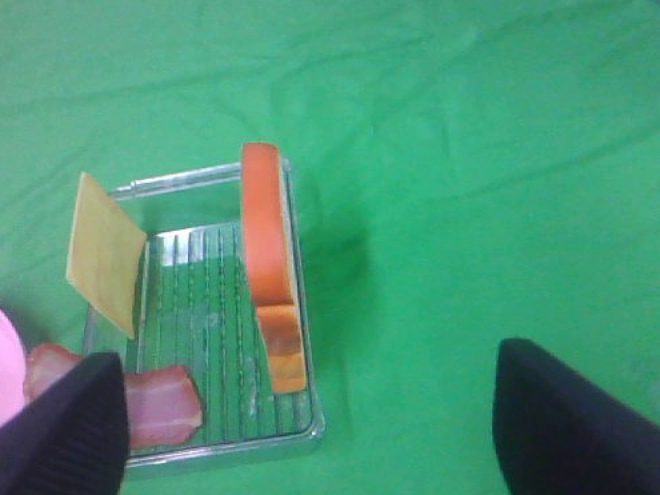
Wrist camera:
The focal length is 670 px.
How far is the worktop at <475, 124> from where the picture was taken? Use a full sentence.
The worktop at <475, 124> lies at roughly 0.512 meters from the camera.
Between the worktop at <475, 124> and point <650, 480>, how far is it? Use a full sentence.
Measured point to point, point <650, 480> and the worktop at <475, 124> are 0.457 meters apart.
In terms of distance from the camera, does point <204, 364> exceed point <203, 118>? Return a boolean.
False
